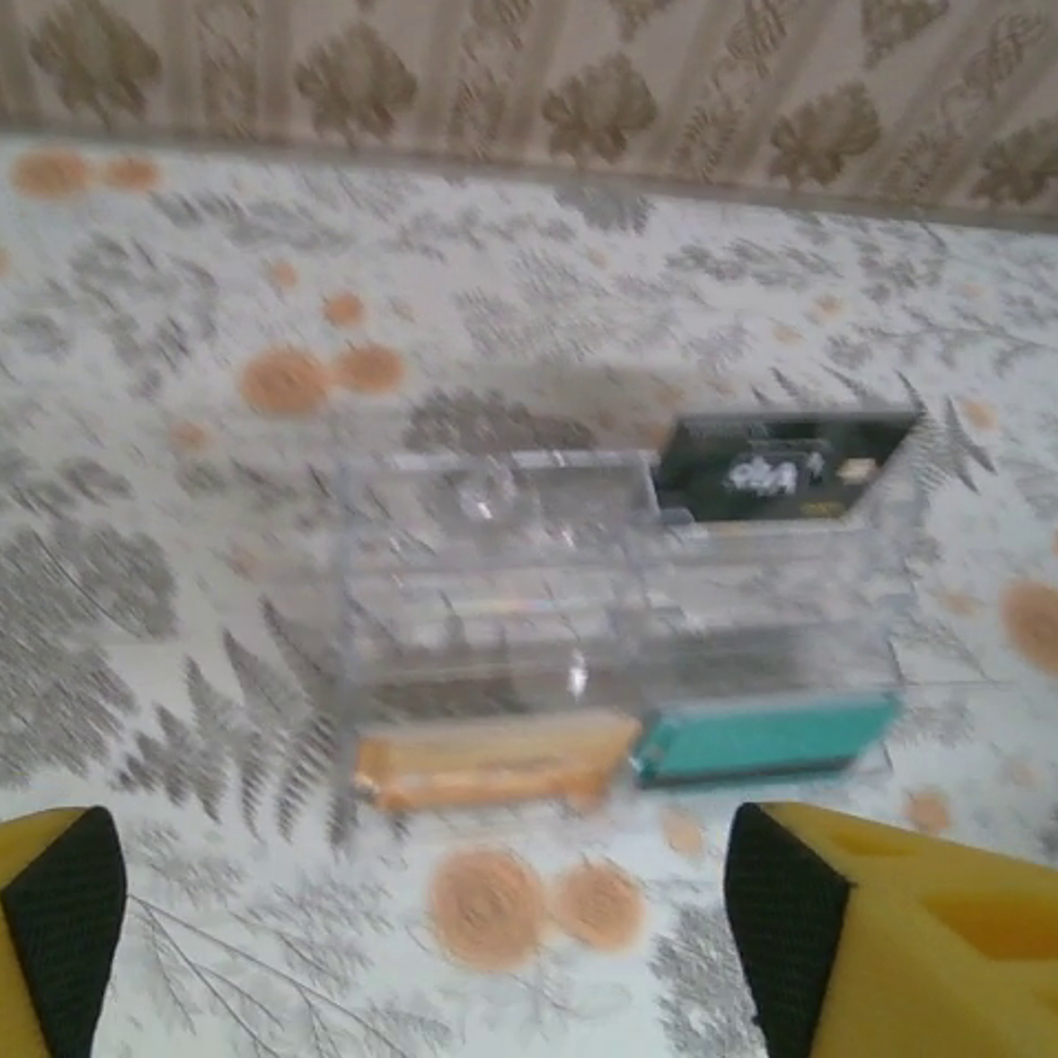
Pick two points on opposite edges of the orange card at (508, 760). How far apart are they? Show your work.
True size: about 9.7 cm
Opposite edges: (355, 764), (628, 757)
Size in pixels = sqrt((628 - 355)^2 + (764 - 757)^2) = 273 px
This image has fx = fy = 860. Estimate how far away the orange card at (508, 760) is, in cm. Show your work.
Depth = focal length * true size / size in pixels = 860 * 9.7 / 273 = 30.6 cm
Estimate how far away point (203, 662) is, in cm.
32.9
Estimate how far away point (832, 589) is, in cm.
38.0
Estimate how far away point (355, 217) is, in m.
0.460
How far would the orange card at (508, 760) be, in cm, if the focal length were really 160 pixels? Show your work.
Depth = focal length * true size / size in pixels = 160 * 9.7 / 273 = 5.7 cm
